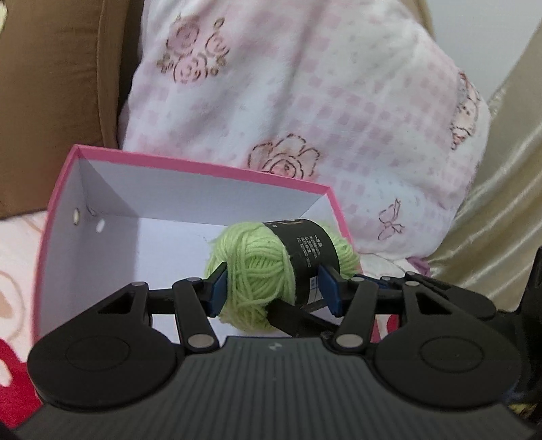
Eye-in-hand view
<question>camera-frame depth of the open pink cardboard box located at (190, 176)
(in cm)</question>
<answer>Roughly 23.6 cm from the viewpoint.</answer>
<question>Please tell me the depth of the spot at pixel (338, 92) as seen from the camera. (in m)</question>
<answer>It's about 0.260 m away.</answer>
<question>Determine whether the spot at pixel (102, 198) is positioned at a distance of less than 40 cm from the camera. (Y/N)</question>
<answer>Y</answer>
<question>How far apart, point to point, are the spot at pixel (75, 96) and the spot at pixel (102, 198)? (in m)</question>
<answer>It's about 0.115 m.</answer>
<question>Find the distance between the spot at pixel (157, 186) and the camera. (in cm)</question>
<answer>Maybe 23.6 cm.</answer>
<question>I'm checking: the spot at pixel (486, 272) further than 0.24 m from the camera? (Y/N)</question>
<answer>Y</answer>
